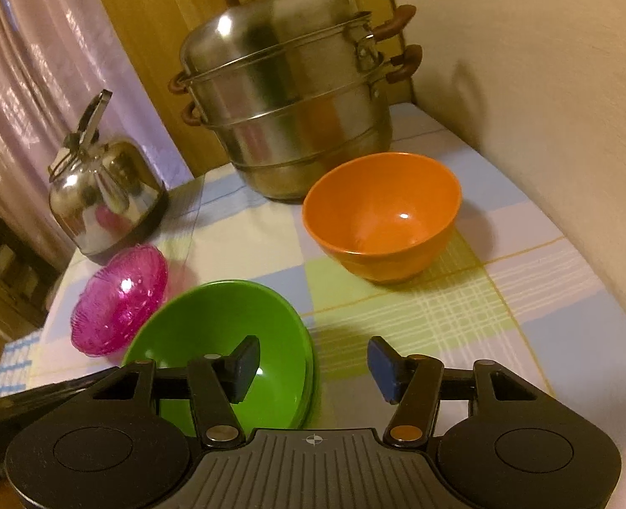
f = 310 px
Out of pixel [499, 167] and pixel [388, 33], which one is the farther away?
pixel [499, 167]
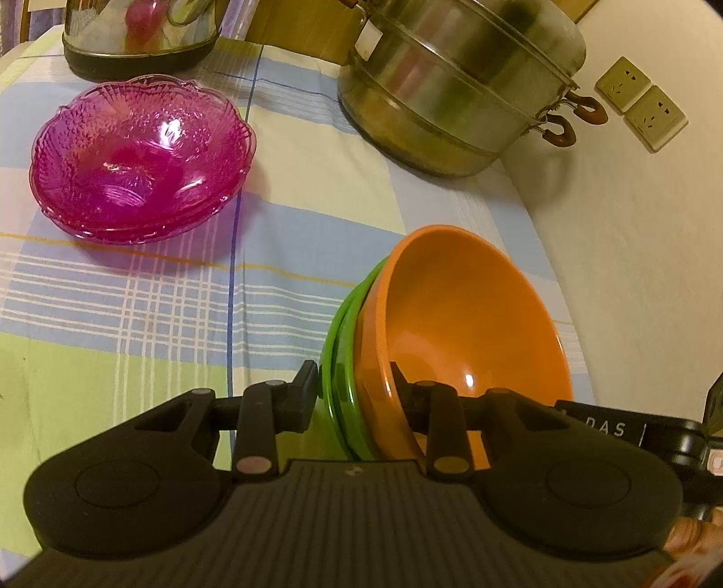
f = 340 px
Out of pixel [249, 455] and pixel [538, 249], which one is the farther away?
pixel [538, 249]
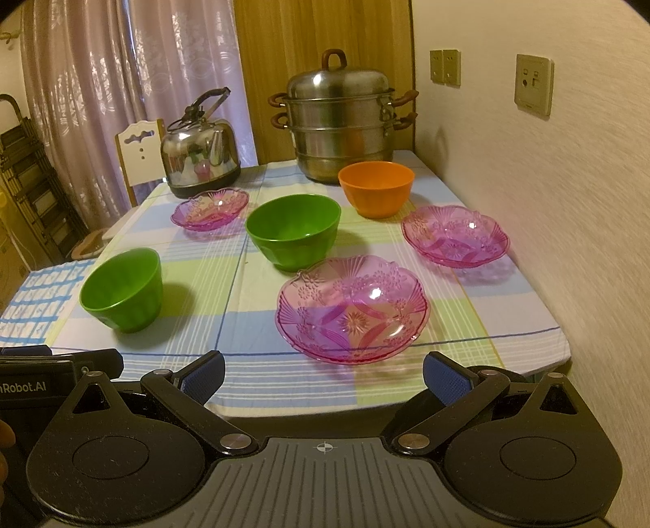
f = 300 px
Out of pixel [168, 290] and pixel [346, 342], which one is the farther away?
pixel [168, 290]
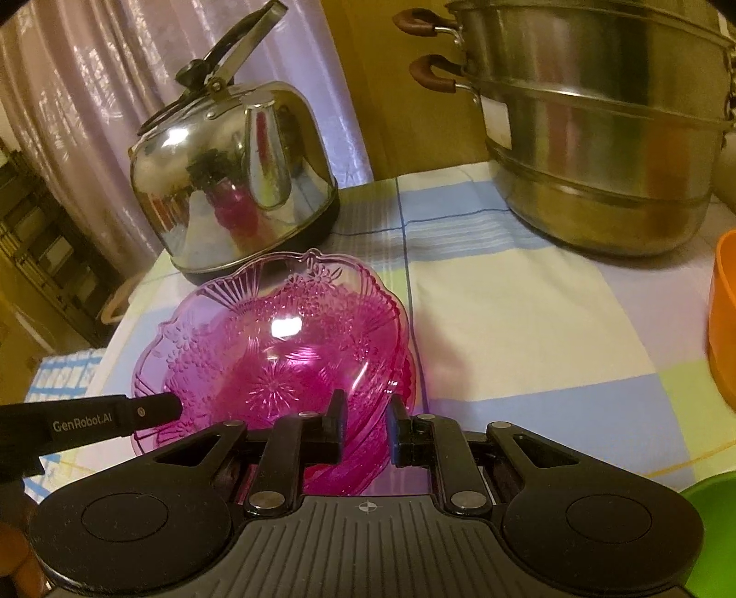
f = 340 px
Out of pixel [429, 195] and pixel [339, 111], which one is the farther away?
pixel [339, 111]
